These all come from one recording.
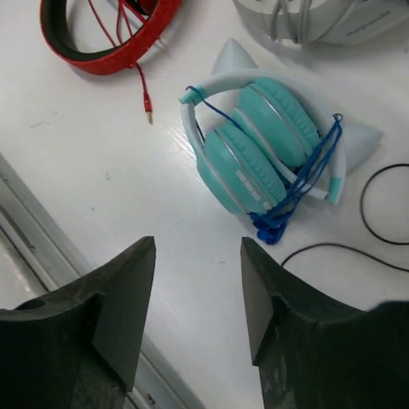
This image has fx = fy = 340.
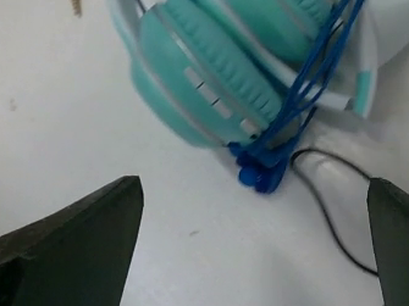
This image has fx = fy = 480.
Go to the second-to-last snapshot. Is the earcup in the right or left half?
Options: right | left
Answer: right
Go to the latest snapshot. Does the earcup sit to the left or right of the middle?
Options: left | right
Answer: right
